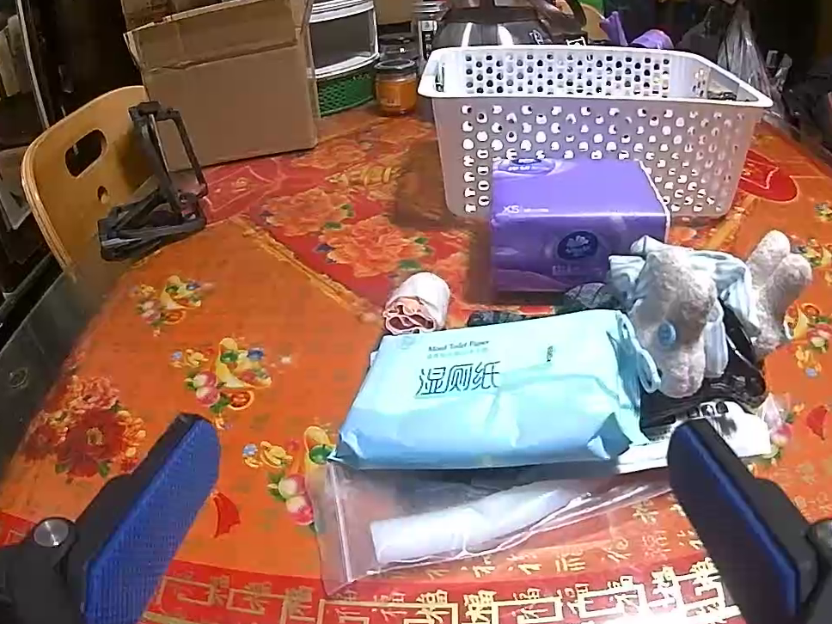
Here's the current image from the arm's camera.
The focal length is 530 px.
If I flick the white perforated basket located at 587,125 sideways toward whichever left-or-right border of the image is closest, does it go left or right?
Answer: right
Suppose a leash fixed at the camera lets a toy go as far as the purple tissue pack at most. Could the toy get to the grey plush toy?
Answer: yes
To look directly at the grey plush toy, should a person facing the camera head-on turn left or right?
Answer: left
